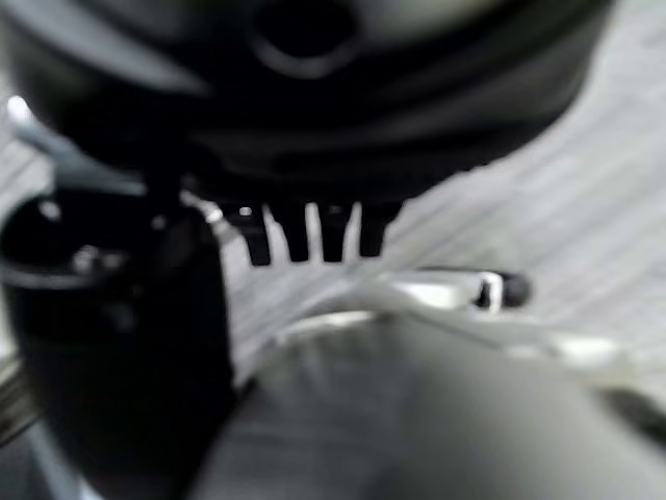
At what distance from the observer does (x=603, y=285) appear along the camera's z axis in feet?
1.75

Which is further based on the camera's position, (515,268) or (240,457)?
(515,268)

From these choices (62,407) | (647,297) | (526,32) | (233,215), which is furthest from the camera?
(647,297)

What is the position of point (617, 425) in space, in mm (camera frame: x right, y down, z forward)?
(68, 39, 74)

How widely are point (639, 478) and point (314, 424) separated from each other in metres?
0.08

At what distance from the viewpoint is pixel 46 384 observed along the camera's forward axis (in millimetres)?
65

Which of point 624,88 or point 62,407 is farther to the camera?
point 624,88

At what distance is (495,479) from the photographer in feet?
0.21

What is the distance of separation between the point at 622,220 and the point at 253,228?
0.67 m

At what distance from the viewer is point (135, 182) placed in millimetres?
62

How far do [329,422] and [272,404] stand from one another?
0.98 inches

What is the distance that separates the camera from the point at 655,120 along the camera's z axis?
51.8cm

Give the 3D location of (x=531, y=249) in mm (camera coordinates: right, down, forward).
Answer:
(359, -20, 566)

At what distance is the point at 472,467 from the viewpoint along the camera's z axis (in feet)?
0.21

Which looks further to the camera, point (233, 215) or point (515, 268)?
point (515, 268)

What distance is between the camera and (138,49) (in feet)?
0.15

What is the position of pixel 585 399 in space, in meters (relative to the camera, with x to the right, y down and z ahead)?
(0.068, 0.037, 0.083)

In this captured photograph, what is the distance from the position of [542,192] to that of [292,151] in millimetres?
643

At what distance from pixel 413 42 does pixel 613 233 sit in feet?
2.21

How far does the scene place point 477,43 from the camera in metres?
0.05

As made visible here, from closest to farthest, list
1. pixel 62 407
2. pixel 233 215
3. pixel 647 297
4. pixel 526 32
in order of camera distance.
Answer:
pixel 526 32 < pixel 62 407 < pixel 233 215 < pixel 647 297

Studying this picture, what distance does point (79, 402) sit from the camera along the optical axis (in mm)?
67

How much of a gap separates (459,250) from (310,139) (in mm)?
598
